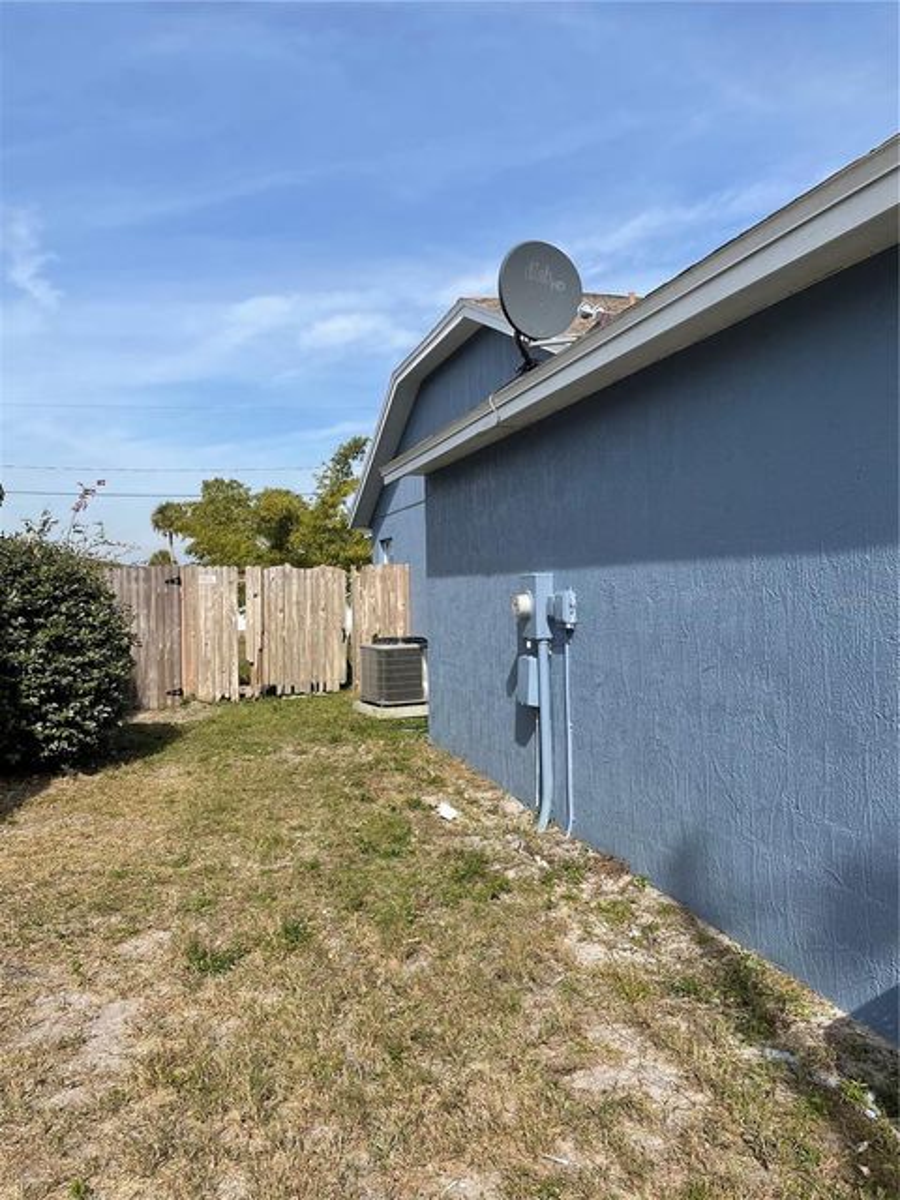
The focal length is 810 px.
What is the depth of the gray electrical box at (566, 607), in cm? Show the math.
Edge pixels: (567, 588), (567, 631)
Physical size ≈ 26.2 cm
Size in pixels = 631 - 588 = 43 px
Depth = focal length * physical size / size in pixels = 810 * 26.2 / 43 = 493.5 cm
